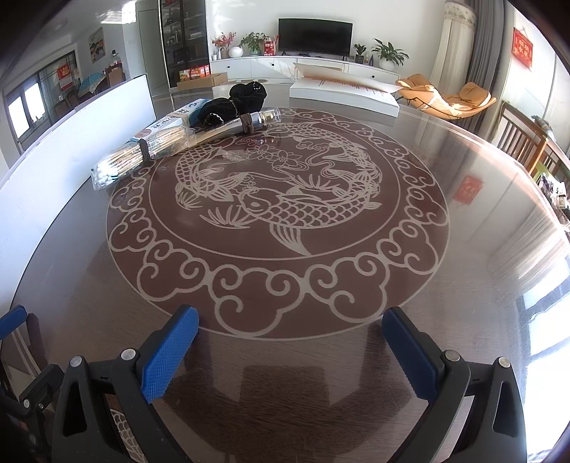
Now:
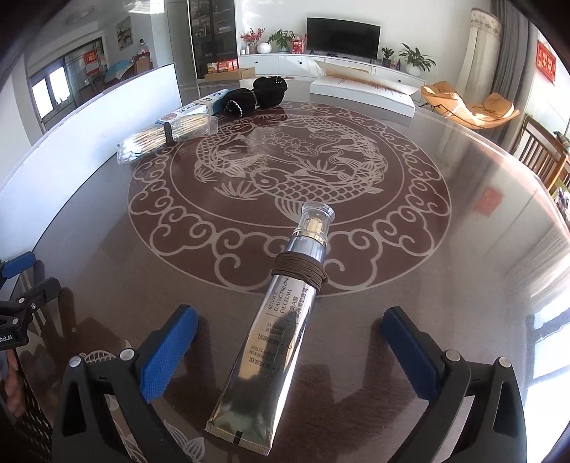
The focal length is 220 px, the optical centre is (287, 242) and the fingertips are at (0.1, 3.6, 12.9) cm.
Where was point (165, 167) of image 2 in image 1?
[143, 192]
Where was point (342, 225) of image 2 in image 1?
[346, 250]
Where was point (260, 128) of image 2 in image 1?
[242, 141]
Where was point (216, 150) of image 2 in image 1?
[197, 169]
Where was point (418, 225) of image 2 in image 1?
[420, 240]
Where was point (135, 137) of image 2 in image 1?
[110, 158]
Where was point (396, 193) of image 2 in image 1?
[395, 206]
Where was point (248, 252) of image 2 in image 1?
[250, 292]
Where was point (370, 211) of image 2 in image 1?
[372, 230]
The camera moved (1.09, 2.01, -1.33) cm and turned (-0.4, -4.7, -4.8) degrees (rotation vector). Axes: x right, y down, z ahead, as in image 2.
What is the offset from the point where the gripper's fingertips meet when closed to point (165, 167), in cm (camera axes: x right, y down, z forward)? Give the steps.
Same point in image 1: (143, 192)
Lens distortion: too large to triangulate
Depth ≈ 20.5 cm
Right of the camera ≈ -13.6 cm
Down from the camera ≈ -8.3 cm
Offset = (right, down, depth) − fingertips = (-13.6, -8.3, 20.5) − (0.1, 3.6, 12.9) = (-13.7, -11.9, 7.6) cm
Between the fingers? no
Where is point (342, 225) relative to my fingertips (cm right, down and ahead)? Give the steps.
Same point in image 1: (346, 250)
Lens distortion: small
With the camera's turn undone = (346, 250) rotated by (0.4, 4.7, 4.8) degrees = (365, 254)
Parallax in y = 254 − 225 = 29 px
Pixels from centre = 254 − 242 = 12 px
Depth = (focal length × move down − pixels from centre × move ahead) / parallax = (220 × 2.01 − 12 × (-1.33)) / 29 = (442.2 − (-15.96)) / 29 = 458.16 / 29 = 15.8 cm
Right of the camera ≈ 4.1 cm
Down from the camera ≈ -1.3 cm
Offset = (right, down, depth) − fingertips = (4.1, -1.3, 15.8) − (0.1, 3.6, 12.9) = (4.0, -4.9, 2.9) cm
Between the fingers? no
